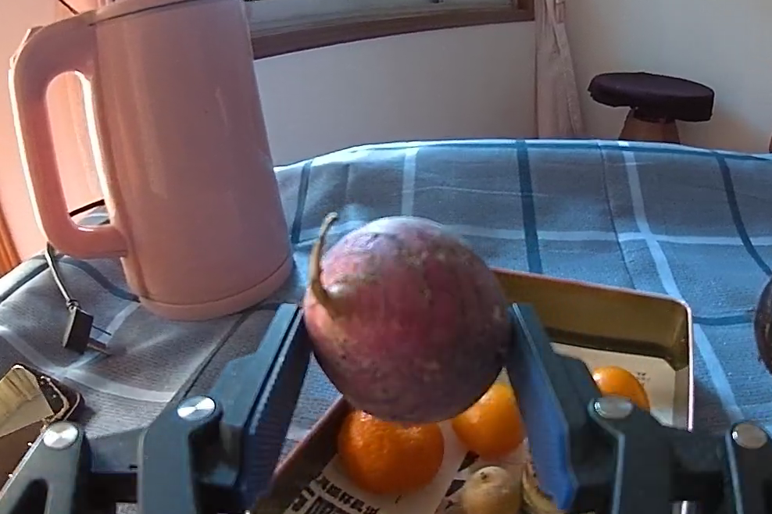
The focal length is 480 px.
> Suppose the kettle at pixel (199, 233) gets nudged to the right in the picture; would it end up more centred?
Yes.
> Suppose a sheet of paper hides the photo's right half. Would most of the kettle at pixel (199, 233) be hidden?
No.
> If x runs from the photo's left edge rightward, is the red fruit at pixel (408, 317)'s x minus the dark stool at pixel (655, 102)'s x positive?
No.
> Suppose the dark stool at pixel (655, 102) slid a tiny bit right within the picture. Would its on-screen distance from the red fruit at pixel (408, 317) grow?
Yes.
> In a depth map where nearer surfaces are rendered brighter, which of the kettle at pixel (199, 233) or the dark stool at pixel (655, 102) would appear darker?
The dark stool.
